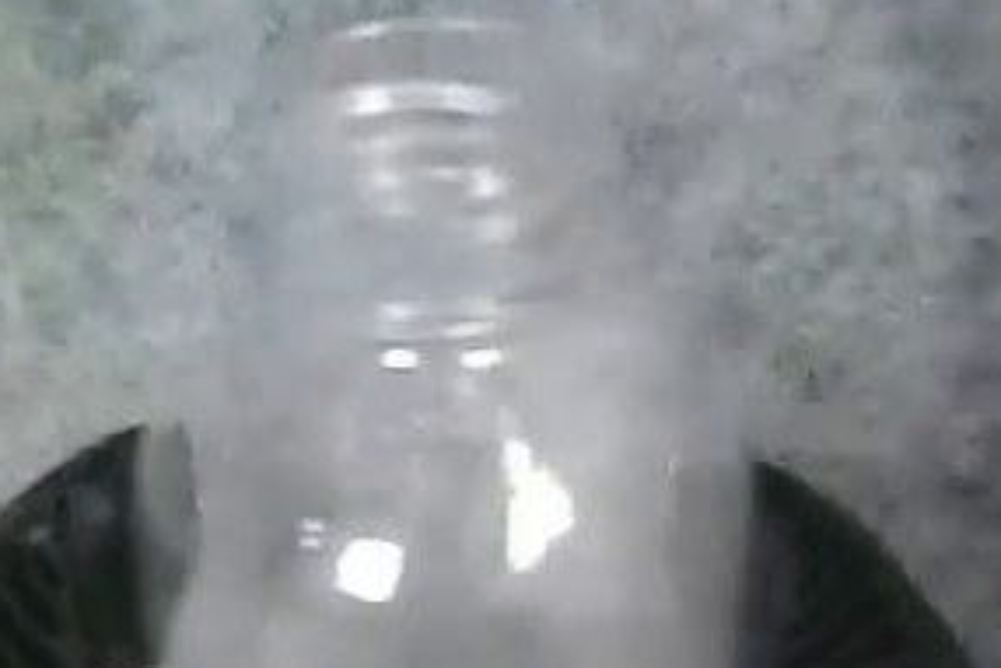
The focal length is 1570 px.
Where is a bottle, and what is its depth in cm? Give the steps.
Location: (537, 501)
Opposite edges: (195, 537), (732, 574)
Size in the image = √((732 − 195)² + (574 − 537)²) = 538 px
Actual size ≈ 4.0 cm
Depth = focal length × actual size ÷ size in the image = 1570 × 4.0 ÷ 538 = 11.7 cm
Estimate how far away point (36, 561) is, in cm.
11.1
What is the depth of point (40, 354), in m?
0.130
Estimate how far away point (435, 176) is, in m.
0.114
